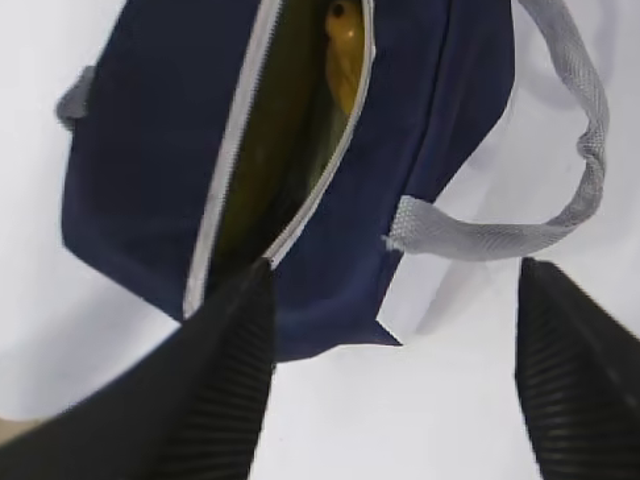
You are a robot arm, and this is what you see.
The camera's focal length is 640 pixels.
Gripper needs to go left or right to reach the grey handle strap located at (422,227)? right
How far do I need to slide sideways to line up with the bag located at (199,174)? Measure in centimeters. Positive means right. -6.6
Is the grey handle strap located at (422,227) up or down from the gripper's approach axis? down
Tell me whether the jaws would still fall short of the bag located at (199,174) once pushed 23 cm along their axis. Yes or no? No
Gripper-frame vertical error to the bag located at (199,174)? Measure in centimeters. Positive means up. -2.3
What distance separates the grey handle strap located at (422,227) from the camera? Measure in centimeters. 22.2
